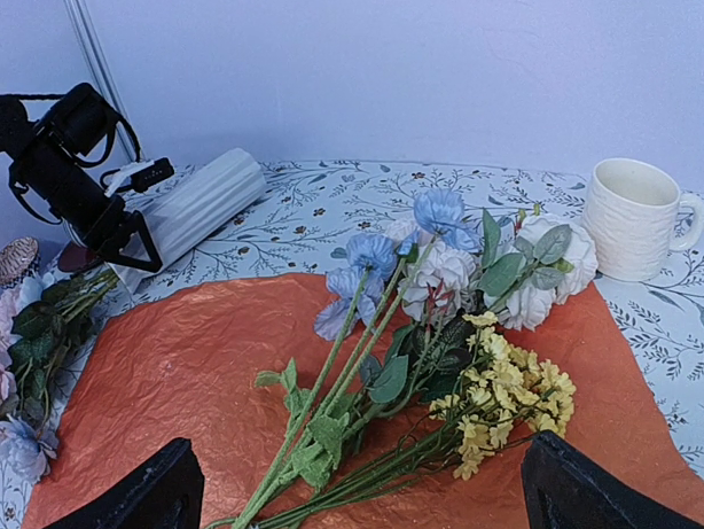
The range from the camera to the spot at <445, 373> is 24 centimeters.
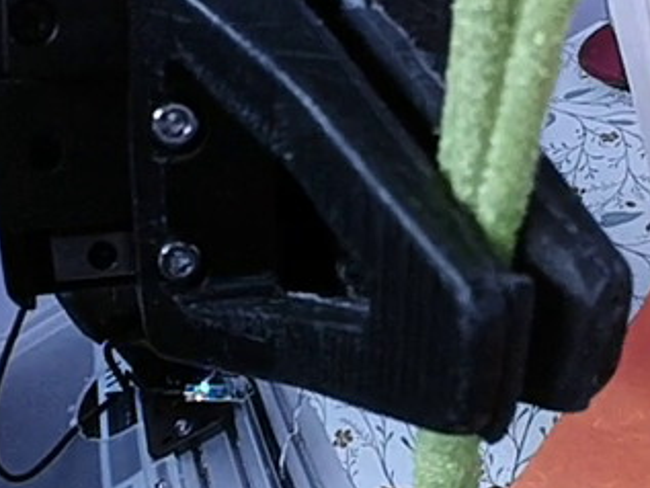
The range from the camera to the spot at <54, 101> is 10 centimeters.
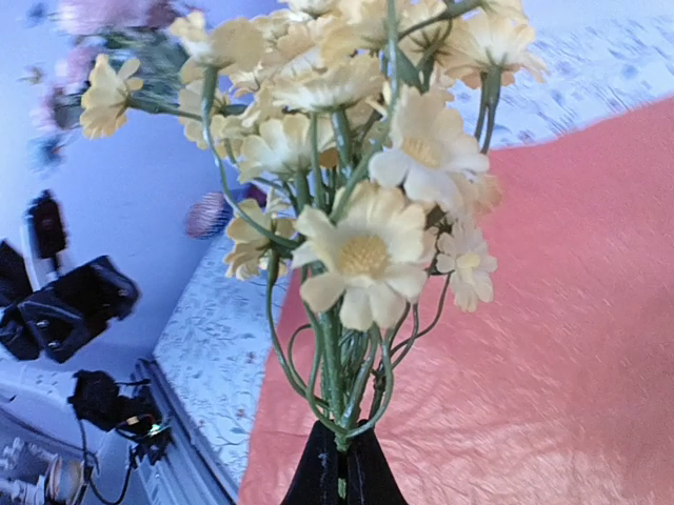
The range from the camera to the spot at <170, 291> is 76 centimeters.
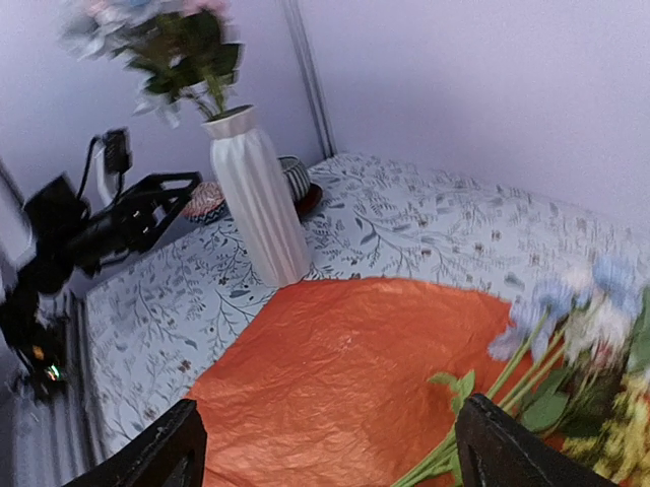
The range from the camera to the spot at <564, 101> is 39 centimeters.
